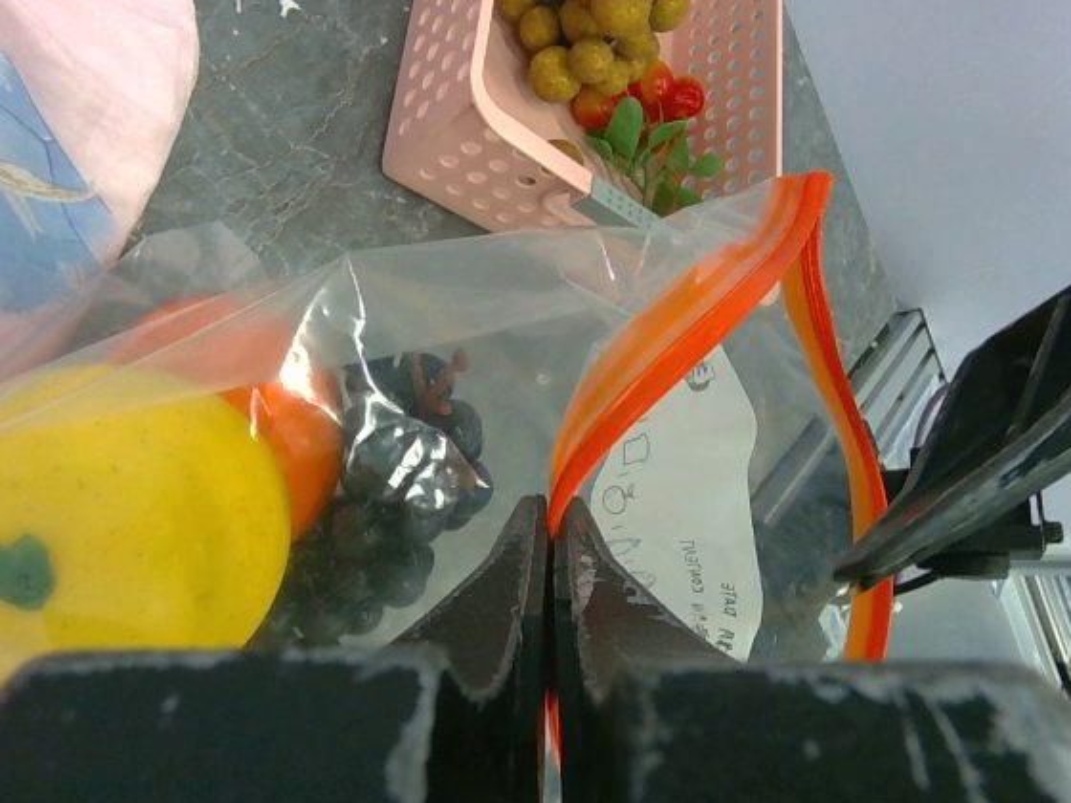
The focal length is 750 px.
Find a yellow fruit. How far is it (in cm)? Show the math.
Location: (553, 83)
Edge pixels: (541, 50), (563, 103)
Size in the image = sqrt((563 - 541)^2 + (103 - 50)^2) = 57 px
Actual size: about 2.8 cm
Distance from the camera = focal length * actual size / size in the image = 750 * 2.8 / 57 = 36.8 cm
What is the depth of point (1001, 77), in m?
0.62
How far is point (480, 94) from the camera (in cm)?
27.1
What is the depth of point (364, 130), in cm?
33.4
